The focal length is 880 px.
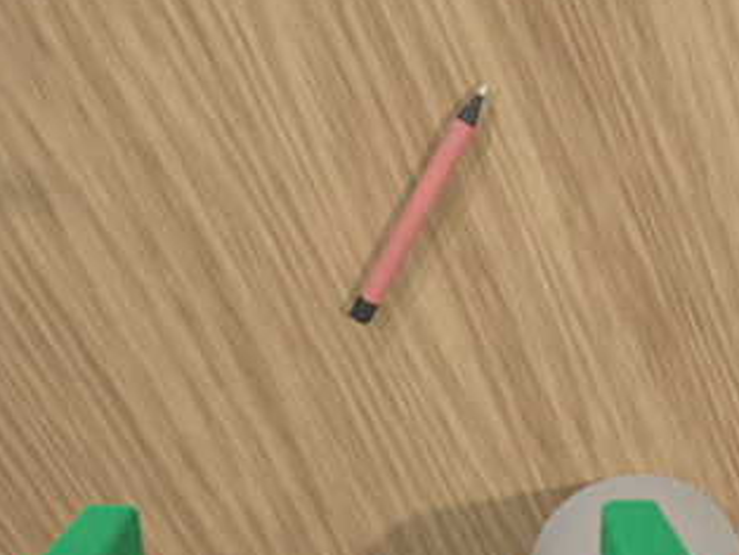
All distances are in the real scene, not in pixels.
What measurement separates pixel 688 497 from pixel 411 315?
0.416ft

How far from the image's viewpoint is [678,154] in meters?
0.301

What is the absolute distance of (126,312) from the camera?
330 mm

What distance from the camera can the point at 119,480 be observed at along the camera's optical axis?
0.351m

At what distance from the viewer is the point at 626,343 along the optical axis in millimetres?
322

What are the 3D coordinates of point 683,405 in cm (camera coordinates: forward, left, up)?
(32.8, -12.0, -4.9)

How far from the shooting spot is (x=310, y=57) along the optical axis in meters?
0.300

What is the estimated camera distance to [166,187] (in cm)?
31.6

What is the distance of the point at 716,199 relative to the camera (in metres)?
0.305

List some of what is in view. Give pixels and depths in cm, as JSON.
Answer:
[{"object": "pen", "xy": [416, 211], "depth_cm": 30.4}]

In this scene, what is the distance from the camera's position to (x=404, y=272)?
31.9 centimetres

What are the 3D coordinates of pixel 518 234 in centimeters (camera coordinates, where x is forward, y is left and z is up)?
(31.3, -5.3, 1.5)
